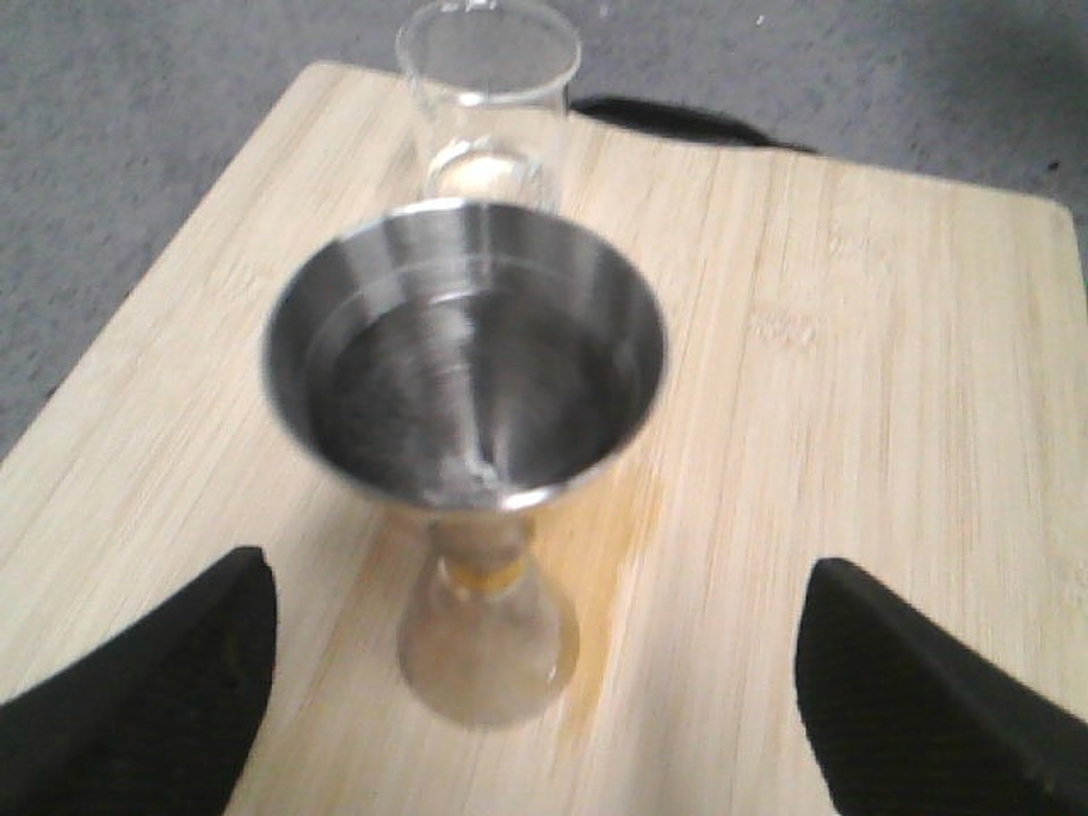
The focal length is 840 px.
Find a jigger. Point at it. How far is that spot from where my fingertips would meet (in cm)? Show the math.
Where the fingertips would meet: pixel (542, 612), depth ≈ 11.6 cm
Jigger: pixel (466, 349), depth ≈ 12.6 cm
Forward = object depth - fingertip depth = 12.6 - 11.6 = 1.0 cm
Right of the fingertips ≈ -1.1 cm
Down from the fingertips ≈ -3.7 cm
Straight-line distance = √(forward² + right² + down²) = √(1.0² + (-1.1)² + (-3.7)²) = 4.0 cm
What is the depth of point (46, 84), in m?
0.33
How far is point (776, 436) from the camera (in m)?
0.23
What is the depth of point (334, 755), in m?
0.18
